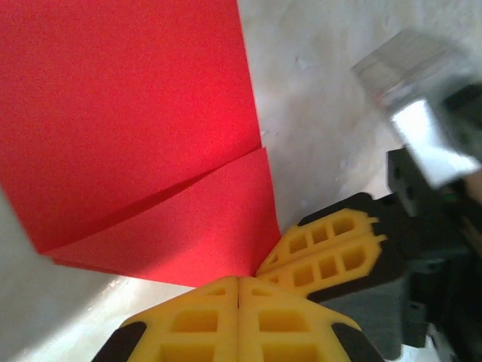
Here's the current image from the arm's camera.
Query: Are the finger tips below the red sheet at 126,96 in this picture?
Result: Yes
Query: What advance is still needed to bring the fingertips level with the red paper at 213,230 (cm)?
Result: 3.9
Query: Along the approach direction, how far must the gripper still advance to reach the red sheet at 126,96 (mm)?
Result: 36
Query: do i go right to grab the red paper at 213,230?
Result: No
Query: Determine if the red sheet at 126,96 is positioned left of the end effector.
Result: Yes
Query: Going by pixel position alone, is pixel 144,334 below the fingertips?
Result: Yes
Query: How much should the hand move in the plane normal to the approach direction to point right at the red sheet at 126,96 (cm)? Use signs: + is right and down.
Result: [-3.9, -5.4]
